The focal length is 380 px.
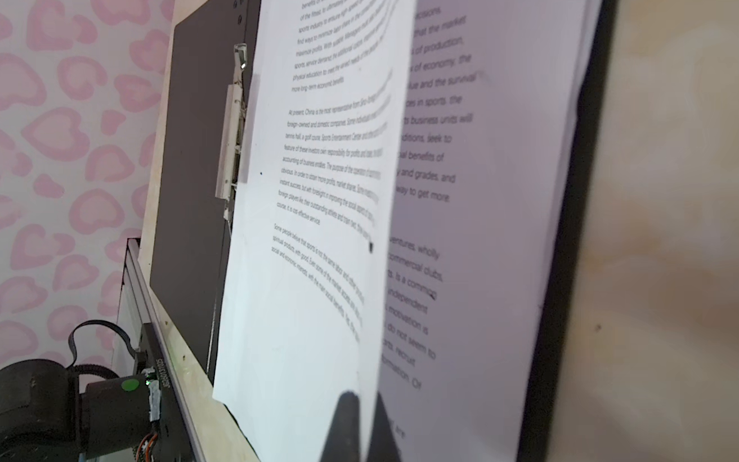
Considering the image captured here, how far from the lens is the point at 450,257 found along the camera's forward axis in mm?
131

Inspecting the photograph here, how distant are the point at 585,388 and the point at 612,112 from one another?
0.219 feet

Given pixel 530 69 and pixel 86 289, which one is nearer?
pixel 530 69

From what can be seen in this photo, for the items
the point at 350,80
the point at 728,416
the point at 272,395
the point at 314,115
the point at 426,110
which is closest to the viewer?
the point at 728,416

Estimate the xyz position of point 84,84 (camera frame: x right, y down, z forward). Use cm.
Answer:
(-41.0, -19.7, 51.4)

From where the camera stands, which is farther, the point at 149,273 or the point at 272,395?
the point at 149,273

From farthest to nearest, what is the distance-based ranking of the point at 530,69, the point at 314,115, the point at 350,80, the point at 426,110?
the point at 314,115, the point at 350,80, the point at 426,110, the point at 530,69

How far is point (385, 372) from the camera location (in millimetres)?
155

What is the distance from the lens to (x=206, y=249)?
1.045 ft

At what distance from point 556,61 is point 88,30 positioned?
631 millimetres

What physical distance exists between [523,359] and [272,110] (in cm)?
19.5

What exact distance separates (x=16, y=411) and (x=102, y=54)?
0.44 meters

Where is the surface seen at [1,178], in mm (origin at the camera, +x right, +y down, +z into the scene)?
(-508, -68, 499)

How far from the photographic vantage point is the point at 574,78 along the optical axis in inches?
3.99

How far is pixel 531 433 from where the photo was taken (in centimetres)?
11.4

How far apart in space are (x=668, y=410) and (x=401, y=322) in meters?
0.08

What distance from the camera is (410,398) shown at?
0.474 feet

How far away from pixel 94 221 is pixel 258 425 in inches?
20.61

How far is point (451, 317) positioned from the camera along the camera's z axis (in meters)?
0.13

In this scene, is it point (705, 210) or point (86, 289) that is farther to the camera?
point (86, 289)

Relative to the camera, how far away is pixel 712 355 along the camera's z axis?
0.09 metres

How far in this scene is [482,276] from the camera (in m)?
0.12

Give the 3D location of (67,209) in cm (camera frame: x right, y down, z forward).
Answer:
(-46.0, -3.1, 55.8)
